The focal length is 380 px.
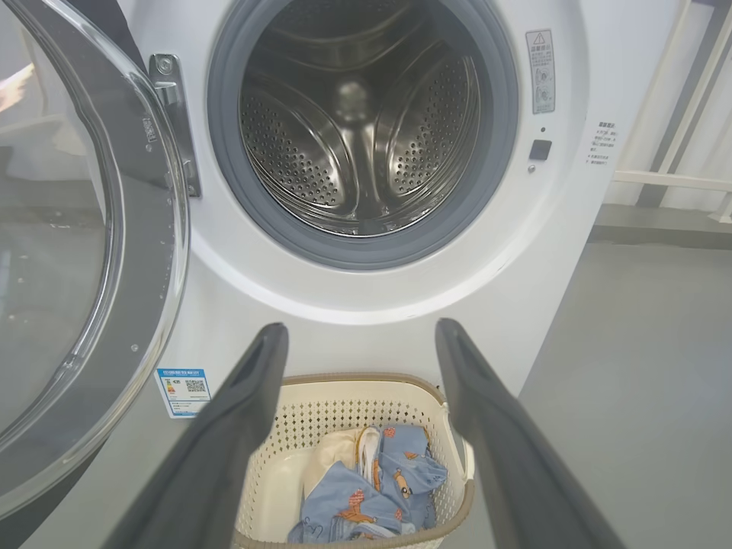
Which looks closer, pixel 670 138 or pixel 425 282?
pixel 425 282

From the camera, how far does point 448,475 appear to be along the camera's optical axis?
0.48 m

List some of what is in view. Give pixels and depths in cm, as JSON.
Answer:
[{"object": "clothes", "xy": [367, 492], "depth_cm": 45.3}, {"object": "basket", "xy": [311, 428], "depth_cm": 57.6}]

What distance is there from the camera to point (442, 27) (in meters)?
0.37

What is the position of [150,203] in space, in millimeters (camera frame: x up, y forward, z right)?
(58, 310, -179)

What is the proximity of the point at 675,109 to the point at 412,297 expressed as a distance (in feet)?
4.53

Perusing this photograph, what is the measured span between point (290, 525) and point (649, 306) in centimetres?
105.0

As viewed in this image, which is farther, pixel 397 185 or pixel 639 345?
pixel 639 345

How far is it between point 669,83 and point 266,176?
148.5 centimetres

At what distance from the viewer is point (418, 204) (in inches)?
18.95

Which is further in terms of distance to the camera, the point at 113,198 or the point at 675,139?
the point at 675,139

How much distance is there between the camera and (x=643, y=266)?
1.22m

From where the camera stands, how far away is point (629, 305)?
40.00 inches

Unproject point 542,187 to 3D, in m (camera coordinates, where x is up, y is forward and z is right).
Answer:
(0.105, 0.455, 0.216)

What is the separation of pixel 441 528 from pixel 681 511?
0.43m

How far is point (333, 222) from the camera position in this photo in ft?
1.60

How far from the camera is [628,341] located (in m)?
0.88

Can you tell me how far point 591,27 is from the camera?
348 millimetres
